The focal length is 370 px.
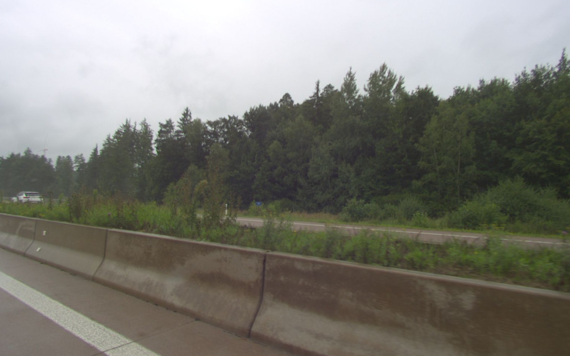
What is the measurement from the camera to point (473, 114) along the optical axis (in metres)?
42.5

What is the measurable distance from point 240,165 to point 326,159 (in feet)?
69.7

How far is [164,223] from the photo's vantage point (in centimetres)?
714

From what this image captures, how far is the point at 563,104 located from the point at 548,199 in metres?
16.3

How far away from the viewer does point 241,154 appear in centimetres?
6672

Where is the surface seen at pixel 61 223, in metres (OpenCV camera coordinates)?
(-4.87, 0.96, 7.90)

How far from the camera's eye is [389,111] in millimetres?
47654

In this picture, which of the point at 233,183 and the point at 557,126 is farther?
the point at 233,183

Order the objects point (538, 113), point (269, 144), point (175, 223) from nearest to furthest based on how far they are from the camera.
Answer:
point (175, 223) → point (538, 113) → point (269, 144)

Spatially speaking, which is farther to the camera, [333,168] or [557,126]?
[333,168]

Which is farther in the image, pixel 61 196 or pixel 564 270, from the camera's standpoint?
pixel 61 196

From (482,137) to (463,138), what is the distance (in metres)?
4.48

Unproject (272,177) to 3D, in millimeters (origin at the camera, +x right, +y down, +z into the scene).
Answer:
(-1974, -33, 58792)

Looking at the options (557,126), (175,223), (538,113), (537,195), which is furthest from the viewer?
(538,113)

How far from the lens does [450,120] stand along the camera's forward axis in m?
40.9

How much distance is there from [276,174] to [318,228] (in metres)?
52.6

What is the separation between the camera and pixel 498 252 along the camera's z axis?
141 inches

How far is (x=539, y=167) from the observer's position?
1420 inches

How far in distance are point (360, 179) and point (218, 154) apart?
28.2m

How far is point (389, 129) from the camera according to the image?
44302mm

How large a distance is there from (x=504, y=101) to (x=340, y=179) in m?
19.3

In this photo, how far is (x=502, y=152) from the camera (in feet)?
127

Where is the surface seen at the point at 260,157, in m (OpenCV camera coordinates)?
(-4.26, -3.45, 65.00)
